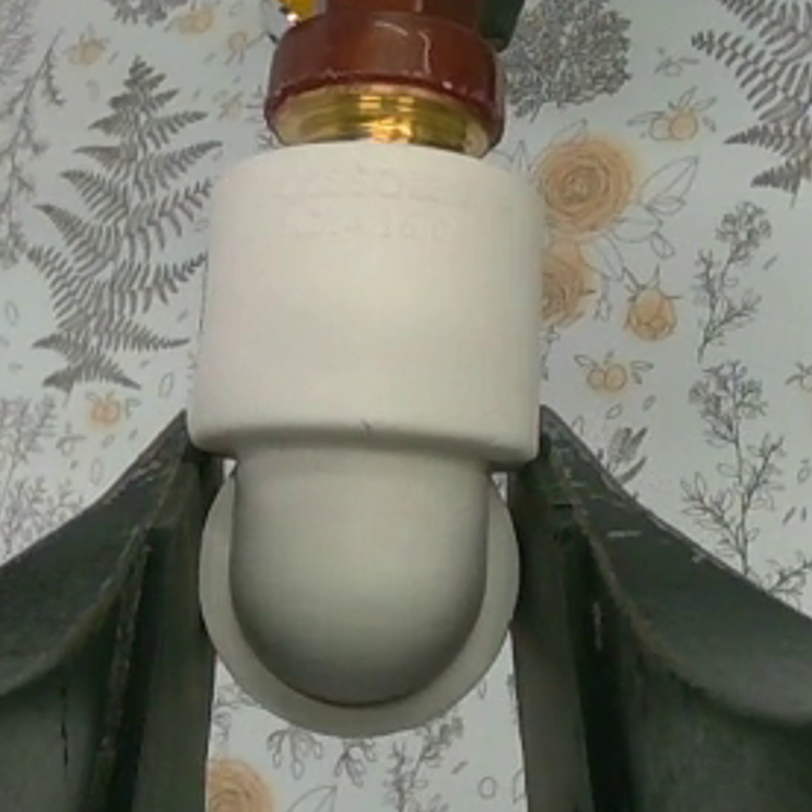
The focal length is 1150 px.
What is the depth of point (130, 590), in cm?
8.9
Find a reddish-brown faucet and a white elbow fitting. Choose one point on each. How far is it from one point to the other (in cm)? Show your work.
Reddish-brown faucet: at (379, 54), depth ≈ 12.4 cm
White elbow fitting: at (367, 318), depth ≈ 11.2 cm
Gap in the image plane ≈ 2.8 cm
Depth gap = 12.4 − 11.2 = 1.2 cm
Distance = √(gap in the image plane² + depth gap²) = √(2.8² + 1.2²) = 3.0 cm
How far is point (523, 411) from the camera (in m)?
0.119
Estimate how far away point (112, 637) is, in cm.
8.1
